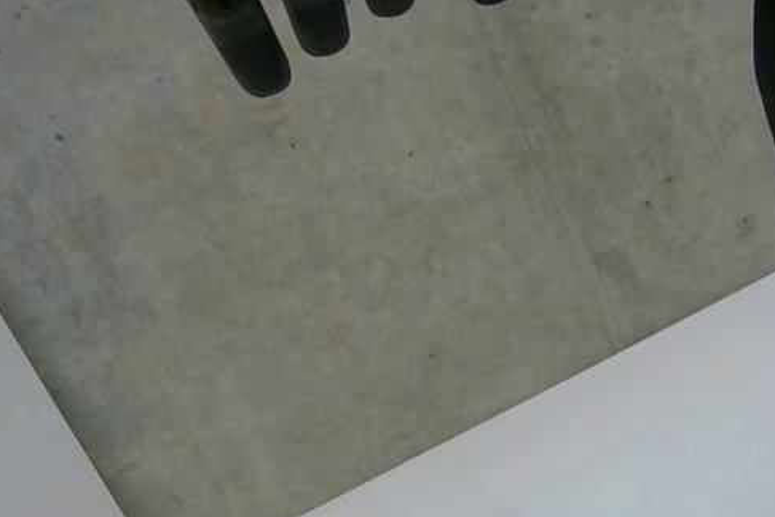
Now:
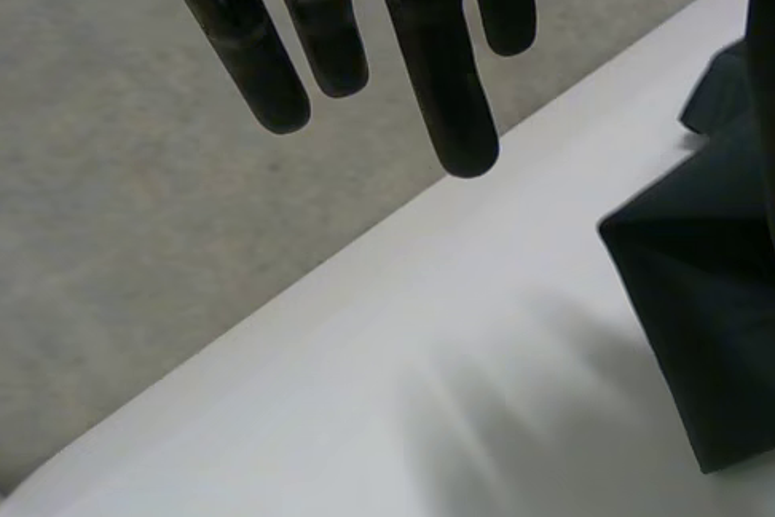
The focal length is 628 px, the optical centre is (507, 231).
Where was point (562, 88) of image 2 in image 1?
[672, 319]
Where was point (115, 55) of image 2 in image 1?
[335, 258]
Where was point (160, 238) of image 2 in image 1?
[333, 400]
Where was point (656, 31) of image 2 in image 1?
[760, 281]
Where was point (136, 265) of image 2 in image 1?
[310, 418]
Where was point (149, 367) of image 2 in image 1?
[300, 501]
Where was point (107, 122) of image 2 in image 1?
[317, 306]
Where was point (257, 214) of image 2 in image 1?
[410, 391]
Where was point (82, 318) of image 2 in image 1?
[261, 453]
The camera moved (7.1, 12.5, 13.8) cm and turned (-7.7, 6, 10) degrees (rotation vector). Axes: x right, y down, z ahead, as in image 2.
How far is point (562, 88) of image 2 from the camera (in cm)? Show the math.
Same point in image 1: (672, 319)
Lens distortion: small
Without the rotation = (672, 319) rotated by (7.7, -6, -10) degrees = (608, 210)
Shift in y = 210 - 88 = 122 px
Pixels from centre = 210 - 231 = -21 px
Depth = (focal length · move down - pixels from centre · move ahead) / shift = (628 · 12.5 - (-21) · 13.8) / 122 = (7850 - (-289.8)) / 122 = 8139.8 / 122 = 66.7 cm
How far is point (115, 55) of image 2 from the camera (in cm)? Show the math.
Same point in image 1: (335, 258)
Lens distortion: small
Without the rotation = (335, 258) rotated by (7.7, -6, -10) degrees = (262, 210)
Shift in y = 210 - 55 = 155 px
Pixels from centre = 210 - 231 = -21 px
Depth = (focal length · move down - pixels from centre · move ahead) / shift = (628 · 12.5 - (-21) · 13.8) / 155 = (7850 - (-289.8)) / 155 = 8139.8 / 155 = 52.5 cm
